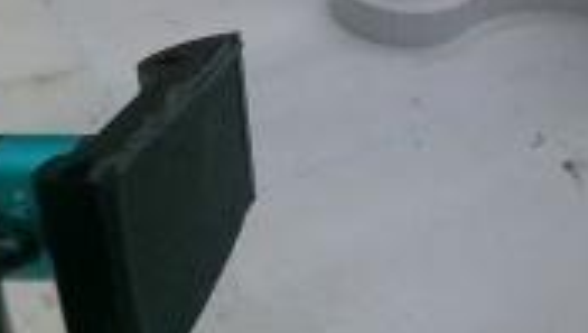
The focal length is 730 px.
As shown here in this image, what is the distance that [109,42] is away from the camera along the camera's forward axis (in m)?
0.280

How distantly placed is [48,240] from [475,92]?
0.204 m

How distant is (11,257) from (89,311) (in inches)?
0.42

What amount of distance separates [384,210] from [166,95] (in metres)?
0.140

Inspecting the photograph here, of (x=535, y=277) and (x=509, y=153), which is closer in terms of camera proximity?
(x=535, y=277)

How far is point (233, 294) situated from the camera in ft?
0.661

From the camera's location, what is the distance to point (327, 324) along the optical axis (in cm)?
19.3

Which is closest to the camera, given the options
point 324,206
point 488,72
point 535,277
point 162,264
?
point 162,264

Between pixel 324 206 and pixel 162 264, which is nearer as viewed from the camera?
pixel 162 264

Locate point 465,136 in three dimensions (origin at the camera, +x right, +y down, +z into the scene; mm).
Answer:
(57, -10, 241)

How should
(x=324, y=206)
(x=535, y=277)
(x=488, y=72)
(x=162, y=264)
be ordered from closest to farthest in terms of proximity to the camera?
(x=162, y=264) < (x=535, y=277) < (x=324, y=206) < (x=488, y=72)

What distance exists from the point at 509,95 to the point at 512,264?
3.00 inches

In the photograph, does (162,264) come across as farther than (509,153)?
No

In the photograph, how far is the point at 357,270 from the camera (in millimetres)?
204

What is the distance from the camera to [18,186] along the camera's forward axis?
85mm

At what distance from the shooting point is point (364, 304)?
19.7cm

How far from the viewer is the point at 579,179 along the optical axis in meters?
0.226

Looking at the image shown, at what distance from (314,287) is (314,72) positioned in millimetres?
92

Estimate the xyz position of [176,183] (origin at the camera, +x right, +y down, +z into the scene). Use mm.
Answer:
(-12, 2, 85)

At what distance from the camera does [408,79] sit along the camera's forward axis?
0.863ft

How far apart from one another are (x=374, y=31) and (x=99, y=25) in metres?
0.102

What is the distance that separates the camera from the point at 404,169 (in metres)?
0.231

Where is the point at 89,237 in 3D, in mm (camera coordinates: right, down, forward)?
(-19, 6, 75)
